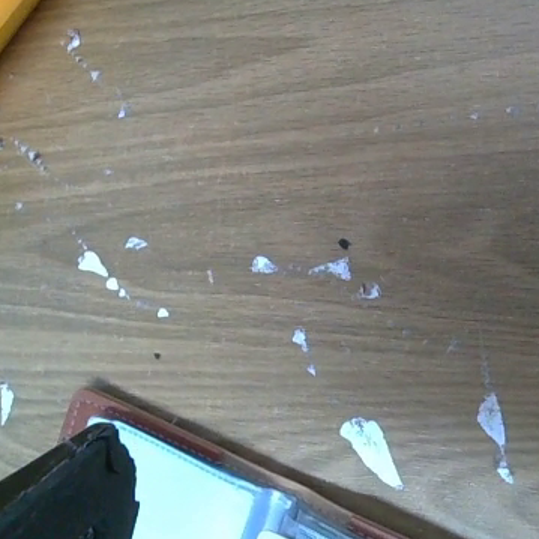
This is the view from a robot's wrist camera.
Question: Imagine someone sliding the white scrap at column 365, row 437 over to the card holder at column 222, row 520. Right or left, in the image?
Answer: left

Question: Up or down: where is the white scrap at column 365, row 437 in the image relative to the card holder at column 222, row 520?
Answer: up

